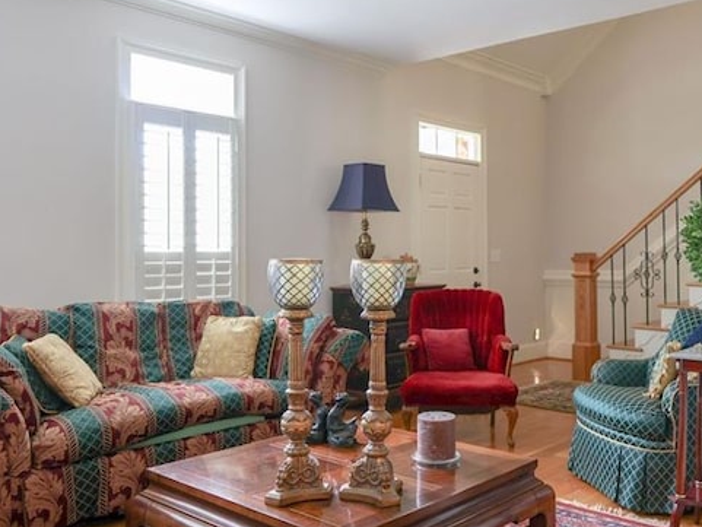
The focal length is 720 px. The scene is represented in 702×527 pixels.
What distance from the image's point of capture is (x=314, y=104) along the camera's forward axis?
17.8 ft

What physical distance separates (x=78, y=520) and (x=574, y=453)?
2402 mm

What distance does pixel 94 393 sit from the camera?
350cm

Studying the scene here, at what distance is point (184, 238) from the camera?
15.2ft

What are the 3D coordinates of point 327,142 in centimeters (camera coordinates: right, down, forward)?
(-18, -93, 553)

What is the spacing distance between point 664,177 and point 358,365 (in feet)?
14.4

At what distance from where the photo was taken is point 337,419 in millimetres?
2904

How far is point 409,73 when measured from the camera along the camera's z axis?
6193 mm

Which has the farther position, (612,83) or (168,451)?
(612,83)

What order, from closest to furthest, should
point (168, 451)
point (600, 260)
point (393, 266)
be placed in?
point (393, 266), point (168, 451), point (600, 260)

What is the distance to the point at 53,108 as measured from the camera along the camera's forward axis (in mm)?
4074

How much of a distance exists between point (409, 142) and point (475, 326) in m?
2.14

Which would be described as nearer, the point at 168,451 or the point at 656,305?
the point at 168,451

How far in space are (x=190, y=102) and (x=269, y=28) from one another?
820mm

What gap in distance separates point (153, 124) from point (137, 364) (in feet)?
4.89

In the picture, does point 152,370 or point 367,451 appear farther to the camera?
point 152,370

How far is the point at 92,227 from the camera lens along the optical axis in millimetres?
4243

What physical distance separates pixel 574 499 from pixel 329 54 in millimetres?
3672

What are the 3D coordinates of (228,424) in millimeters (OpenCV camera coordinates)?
(-618, 812, 3684)

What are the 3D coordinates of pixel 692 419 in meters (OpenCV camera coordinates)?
(1.49, 0.68, 3.05)

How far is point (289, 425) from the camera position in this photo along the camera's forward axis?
213 cm

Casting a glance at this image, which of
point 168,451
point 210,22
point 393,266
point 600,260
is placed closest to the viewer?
point 393,266

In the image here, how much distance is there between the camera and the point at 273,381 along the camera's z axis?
13.3 feet
